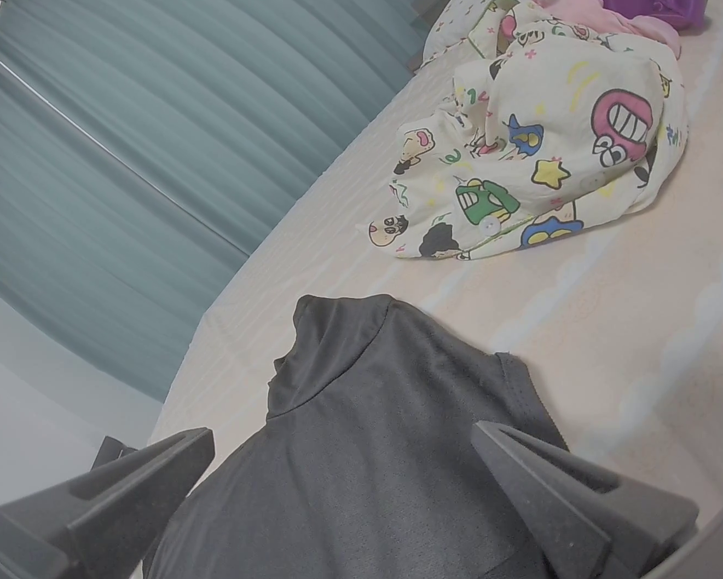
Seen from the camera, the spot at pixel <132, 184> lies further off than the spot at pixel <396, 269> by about 0.92 m.
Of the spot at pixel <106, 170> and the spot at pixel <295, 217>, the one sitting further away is the spot at pixel <106, 170>.
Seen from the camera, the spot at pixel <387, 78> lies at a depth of 1.27 m.
